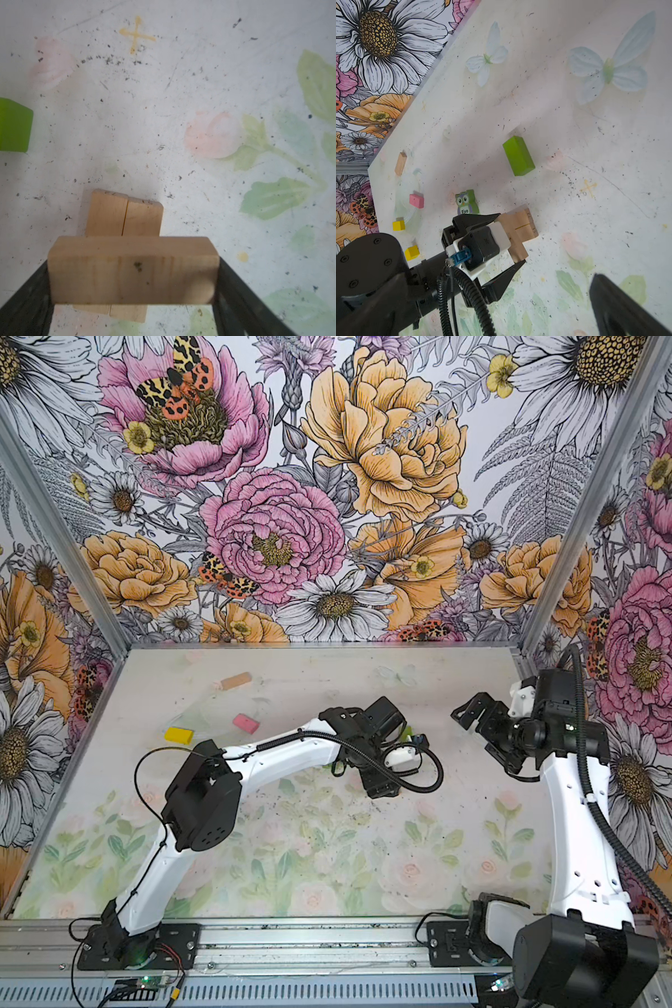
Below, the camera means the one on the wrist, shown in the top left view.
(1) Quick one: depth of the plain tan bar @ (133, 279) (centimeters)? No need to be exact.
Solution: It's roughly 8 cm from the lens.
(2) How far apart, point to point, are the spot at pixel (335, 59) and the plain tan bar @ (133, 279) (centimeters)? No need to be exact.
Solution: It's about 20 cm.
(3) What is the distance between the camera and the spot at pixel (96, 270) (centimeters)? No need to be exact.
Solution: Maybe 8 cm.
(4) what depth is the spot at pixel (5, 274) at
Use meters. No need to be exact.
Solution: The spot at pixel (5, 274) sits about 0.12 m away.
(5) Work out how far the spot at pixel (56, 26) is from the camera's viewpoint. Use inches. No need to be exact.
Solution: Roughly 5 in.
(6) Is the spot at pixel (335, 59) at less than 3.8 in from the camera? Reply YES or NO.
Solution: NO.
